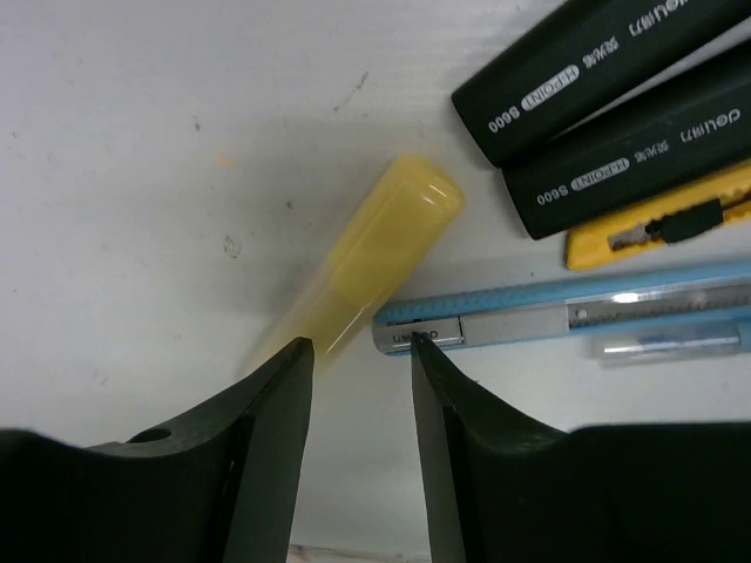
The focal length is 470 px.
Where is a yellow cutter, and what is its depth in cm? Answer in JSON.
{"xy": [627, 233], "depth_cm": 13.4}
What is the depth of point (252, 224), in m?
0.151
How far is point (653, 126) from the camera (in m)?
0.110
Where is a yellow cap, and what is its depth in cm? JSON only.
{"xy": [415, 199], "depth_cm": 12.8}
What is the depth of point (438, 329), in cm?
15.1
